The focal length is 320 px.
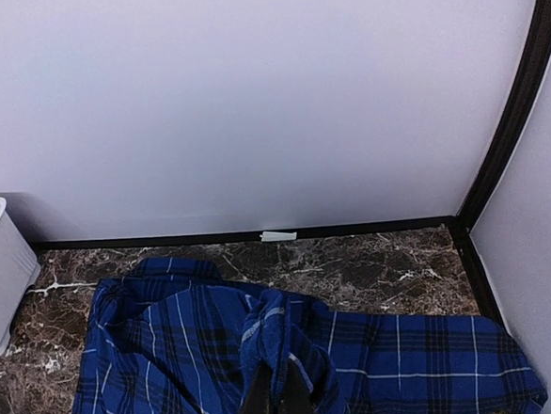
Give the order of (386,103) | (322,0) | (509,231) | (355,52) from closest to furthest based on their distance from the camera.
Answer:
(322,0) < (355,52) < (386,103) < (509,231)

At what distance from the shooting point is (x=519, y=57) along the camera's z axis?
0.335 metres

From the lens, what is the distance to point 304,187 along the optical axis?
1.693 ft

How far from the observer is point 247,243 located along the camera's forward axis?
55.2cm

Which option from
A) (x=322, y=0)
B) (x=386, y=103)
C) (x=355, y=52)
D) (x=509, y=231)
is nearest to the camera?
(x=322, y=0)

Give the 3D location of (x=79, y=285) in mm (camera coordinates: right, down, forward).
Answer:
(-360, 144, 505)

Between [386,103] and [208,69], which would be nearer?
[208,69]

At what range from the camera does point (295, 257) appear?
0.526 metres

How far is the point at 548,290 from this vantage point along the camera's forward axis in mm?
341

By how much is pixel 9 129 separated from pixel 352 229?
2.035ft

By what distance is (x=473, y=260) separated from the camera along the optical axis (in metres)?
0.536

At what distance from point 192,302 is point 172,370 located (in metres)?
0.100

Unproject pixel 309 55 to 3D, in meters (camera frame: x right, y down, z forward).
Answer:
(0.041, -0.181, 0.354)

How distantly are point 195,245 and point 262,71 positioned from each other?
1.064 feet

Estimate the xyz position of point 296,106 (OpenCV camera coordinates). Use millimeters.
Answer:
(28, -131, 407)

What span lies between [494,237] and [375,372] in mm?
334

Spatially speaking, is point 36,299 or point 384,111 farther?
point 36,299

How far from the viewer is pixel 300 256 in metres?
0.527

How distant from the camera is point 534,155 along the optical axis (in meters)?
0.375

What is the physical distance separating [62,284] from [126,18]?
1.567ft

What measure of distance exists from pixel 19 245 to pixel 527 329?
2.913 ft

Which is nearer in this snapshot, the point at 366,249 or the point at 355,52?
the point at 355,52

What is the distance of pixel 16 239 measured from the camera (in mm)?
452
